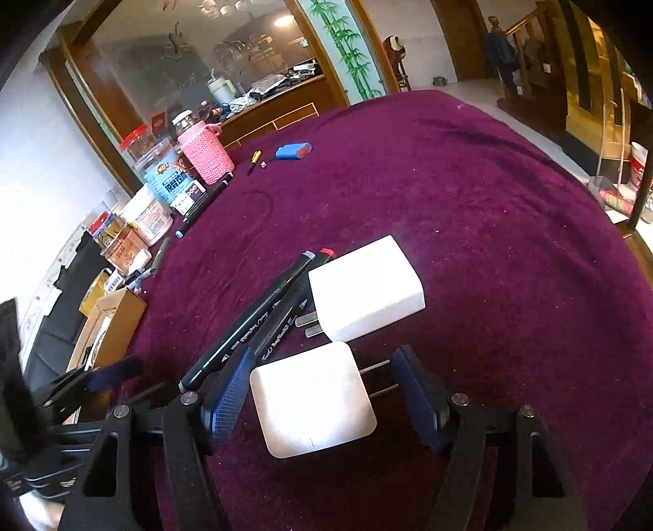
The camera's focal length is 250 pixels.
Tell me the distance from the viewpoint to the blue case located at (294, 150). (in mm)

approx. 369 mm

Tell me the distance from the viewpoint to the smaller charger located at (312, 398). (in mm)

approx. 96 mm

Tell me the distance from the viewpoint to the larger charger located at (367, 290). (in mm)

approx. 127 mm

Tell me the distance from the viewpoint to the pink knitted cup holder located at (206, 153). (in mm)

approx. 435 mm

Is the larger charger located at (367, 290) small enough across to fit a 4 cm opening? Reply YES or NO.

NO

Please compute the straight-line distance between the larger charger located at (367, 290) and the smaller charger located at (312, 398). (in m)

approx. 0.060 m

